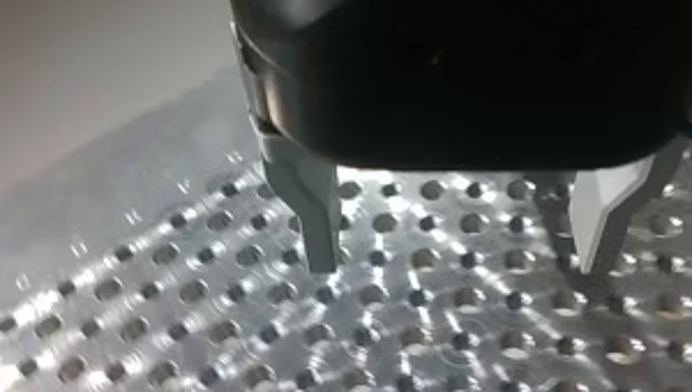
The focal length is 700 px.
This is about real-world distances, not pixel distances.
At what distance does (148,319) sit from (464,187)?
0.353 ft

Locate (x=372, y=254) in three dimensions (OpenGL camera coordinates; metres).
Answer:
(0.008, -0.018, -0.219)

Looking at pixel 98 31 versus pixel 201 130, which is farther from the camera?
pixel 98 31

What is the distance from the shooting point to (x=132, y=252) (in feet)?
0.782

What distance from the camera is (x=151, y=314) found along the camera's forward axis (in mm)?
220

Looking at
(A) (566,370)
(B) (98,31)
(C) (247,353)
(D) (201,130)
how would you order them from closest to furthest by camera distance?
(A) (566,370), (C) (247,353), (D) (201,130), (B) (98,31)

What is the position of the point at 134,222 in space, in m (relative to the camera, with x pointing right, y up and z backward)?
(-0.072, -0.009, -0.247)

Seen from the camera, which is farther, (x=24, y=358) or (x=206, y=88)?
(x=206, y=88)

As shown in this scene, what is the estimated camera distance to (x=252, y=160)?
0.257 m

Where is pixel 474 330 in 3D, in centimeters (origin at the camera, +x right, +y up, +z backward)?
(3.6, -3.8, -19.4)

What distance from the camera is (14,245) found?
0.821 ft

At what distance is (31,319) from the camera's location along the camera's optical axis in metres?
0.227

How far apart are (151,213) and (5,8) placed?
0.175 m

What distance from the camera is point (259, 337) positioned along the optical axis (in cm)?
20.7

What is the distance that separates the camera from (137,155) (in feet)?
0.884

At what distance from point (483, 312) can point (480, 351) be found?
0.041 feet

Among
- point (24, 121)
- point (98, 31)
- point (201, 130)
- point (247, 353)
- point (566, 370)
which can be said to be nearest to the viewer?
point (566, 370)

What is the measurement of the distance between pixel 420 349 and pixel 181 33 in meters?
0.192

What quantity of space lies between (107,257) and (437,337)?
0.114 m

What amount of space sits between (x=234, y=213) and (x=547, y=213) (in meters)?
0.104

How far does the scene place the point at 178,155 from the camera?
265 millimetres

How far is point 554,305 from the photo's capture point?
0.643 ft

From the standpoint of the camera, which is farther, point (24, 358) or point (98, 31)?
point (98, 31)
